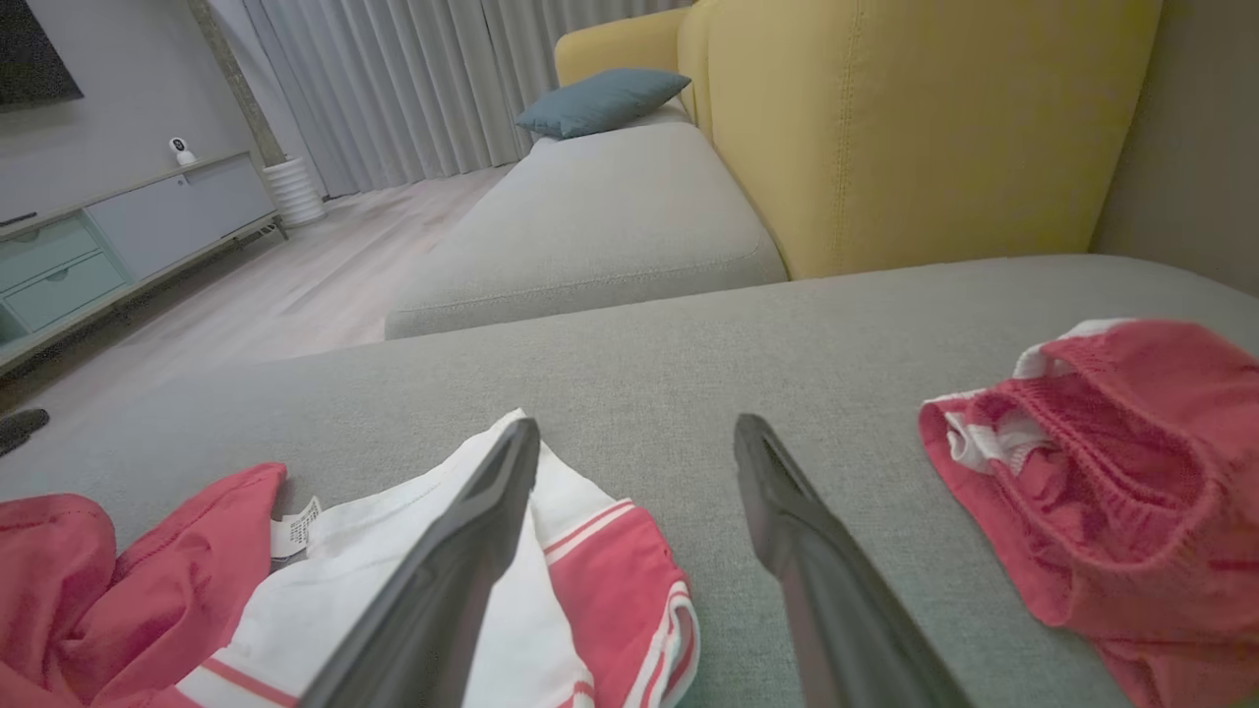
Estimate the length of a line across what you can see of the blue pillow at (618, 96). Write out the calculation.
Real size ≈ 53.0 cm
Edges: (529, 130), (677, 74)
Apparent size = √((677 − 529)² + (130 − 74)²) = 158 px
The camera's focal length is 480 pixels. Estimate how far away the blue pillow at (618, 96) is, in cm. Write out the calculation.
Depth = focal length × real size ÷ apparent size = 480 × 53.0 ÷ 158 = 161.0 cm
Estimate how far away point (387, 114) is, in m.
3.35
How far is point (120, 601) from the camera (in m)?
0.21
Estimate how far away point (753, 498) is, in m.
0.09
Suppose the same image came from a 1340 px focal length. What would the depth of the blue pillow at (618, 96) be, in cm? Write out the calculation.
Depth = focal length × real size ÷ apparent size = 1340 × 53.0 ÷ 158 = 449.5 cm
